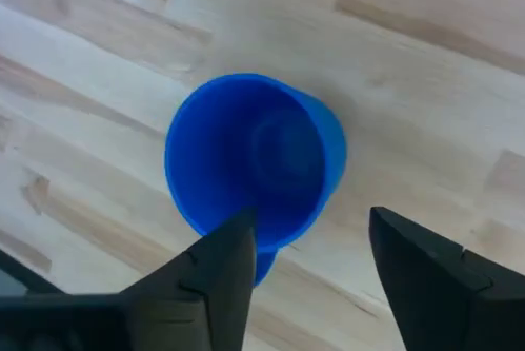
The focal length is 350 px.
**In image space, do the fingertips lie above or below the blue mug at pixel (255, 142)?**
In the frame, the fingertips are below the blue mug at pixel (255, 142).

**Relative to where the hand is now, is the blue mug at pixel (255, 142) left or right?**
I'd say left.

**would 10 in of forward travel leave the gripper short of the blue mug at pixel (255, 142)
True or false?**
False

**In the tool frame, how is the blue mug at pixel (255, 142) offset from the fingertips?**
It's 1.4 in left, 0.8 in down and 5.8 in forward.

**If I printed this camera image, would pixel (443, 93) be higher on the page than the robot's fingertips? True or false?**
True.

